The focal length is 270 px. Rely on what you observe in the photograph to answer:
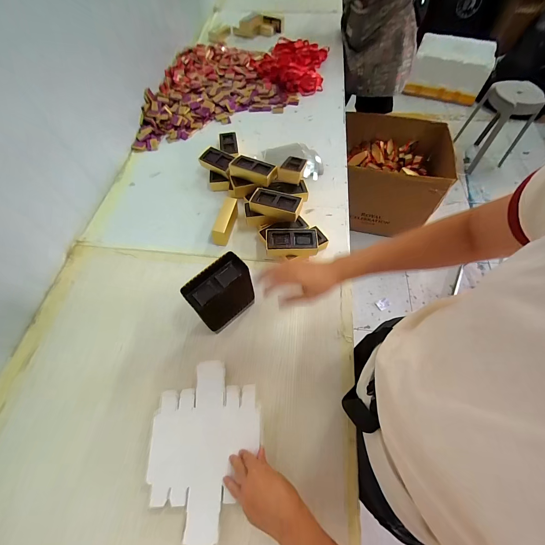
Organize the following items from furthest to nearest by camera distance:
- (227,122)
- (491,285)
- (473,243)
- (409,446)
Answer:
(227,122), (473,243), (409,446), (491,285)

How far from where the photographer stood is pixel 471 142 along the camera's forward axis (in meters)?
1.909

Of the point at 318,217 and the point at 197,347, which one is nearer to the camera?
the point at 197,347

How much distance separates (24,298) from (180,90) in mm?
892

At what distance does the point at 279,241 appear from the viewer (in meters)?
0.601

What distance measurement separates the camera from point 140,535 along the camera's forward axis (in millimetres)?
404

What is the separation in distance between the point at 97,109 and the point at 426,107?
2.342m

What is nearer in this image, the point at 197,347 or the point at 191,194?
the point at 197,347

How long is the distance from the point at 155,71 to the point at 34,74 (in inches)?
16.33

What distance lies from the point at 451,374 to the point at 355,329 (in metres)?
1.100

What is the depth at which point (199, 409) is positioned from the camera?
479mm

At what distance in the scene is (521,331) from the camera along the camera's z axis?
0.617 ft

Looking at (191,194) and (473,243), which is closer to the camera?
(473,243)

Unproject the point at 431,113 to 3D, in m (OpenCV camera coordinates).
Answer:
(1.301, -1.301, 2.171)

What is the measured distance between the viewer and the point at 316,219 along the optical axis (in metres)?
0.715

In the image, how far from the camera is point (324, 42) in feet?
3.881

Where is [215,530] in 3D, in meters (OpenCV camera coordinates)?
(-0.085, 0.386, 0.397)

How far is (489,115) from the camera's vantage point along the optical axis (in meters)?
1.840

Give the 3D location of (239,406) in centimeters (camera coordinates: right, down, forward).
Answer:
(-6.1, 24.4, 48.5)

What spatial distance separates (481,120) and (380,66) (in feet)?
3.863

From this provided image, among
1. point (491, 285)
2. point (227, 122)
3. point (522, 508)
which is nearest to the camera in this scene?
point (522, 508)

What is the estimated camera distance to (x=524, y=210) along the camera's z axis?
0.259 meters

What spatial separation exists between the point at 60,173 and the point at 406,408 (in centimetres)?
81.9
